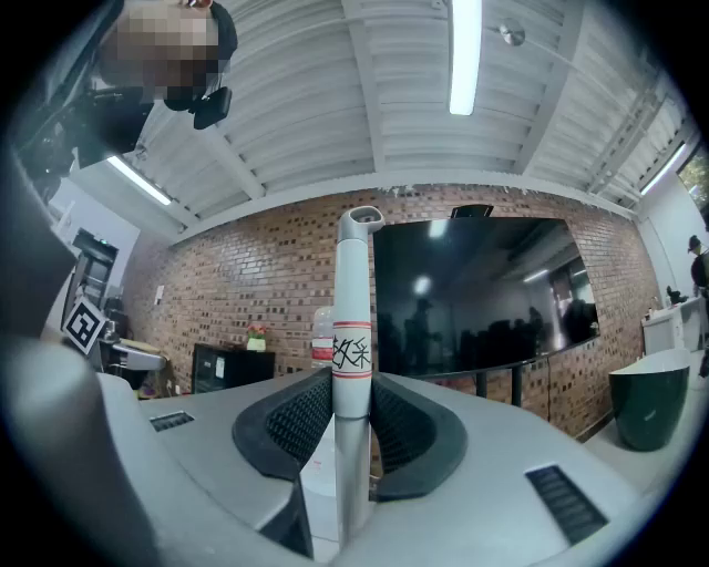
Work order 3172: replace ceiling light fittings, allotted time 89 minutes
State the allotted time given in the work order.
The allotted time is 89 minutes.
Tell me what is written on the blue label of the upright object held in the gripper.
The label isn't blue; it's white with red stripes and black handwritten characters.
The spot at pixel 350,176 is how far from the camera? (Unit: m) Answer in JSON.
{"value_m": 1.63}
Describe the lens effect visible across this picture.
Wide fisheye distortion with dark corners
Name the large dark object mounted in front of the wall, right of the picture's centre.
A large flat-screen display
